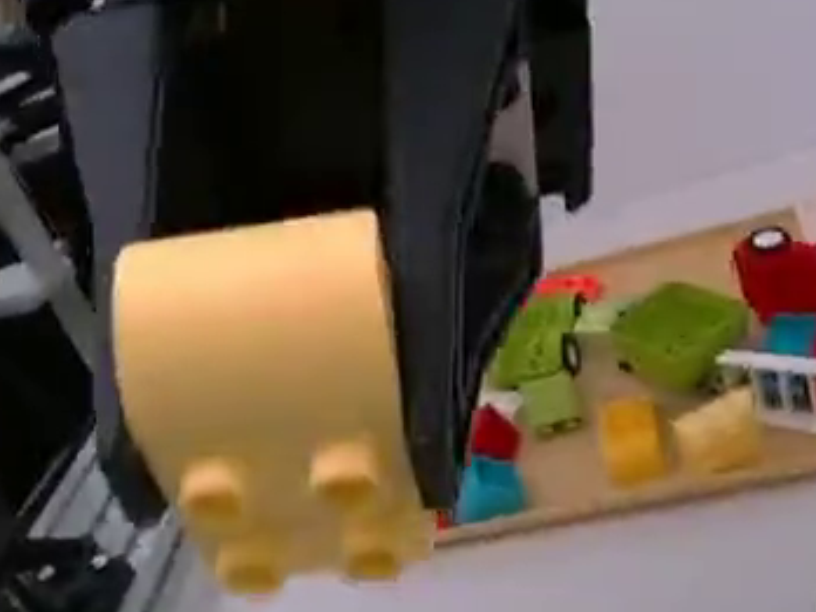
Is the gripper lined up with the block to within 0.79 cm?
=> no
How far in front of the tool tip does the block sit along the tool axis, ignoring sideways offset, in centimeters?
=> 1.7
